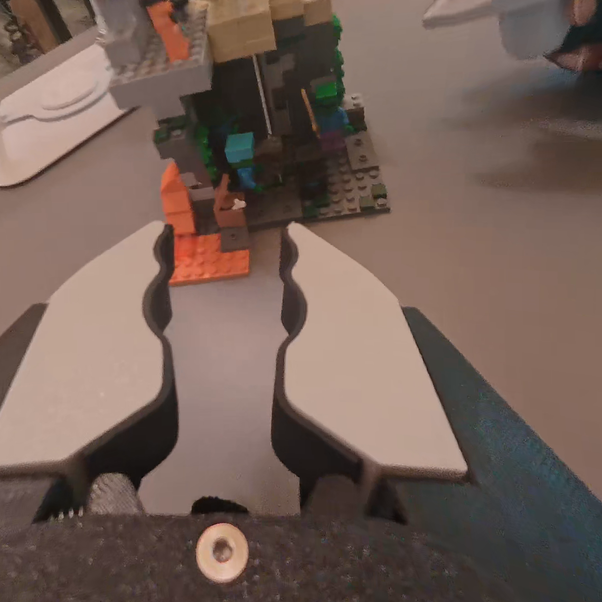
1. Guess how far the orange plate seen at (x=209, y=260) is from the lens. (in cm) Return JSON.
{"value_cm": 23.7}
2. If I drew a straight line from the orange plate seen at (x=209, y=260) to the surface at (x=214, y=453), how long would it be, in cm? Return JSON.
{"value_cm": 10.4}
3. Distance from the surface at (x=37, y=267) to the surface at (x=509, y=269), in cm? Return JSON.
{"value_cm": 27.4}
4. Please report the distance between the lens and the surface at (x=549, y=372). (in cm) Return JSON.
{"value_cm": 19.3}
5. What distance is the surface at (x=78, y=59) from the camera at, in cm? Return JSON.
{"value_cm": 40.9}
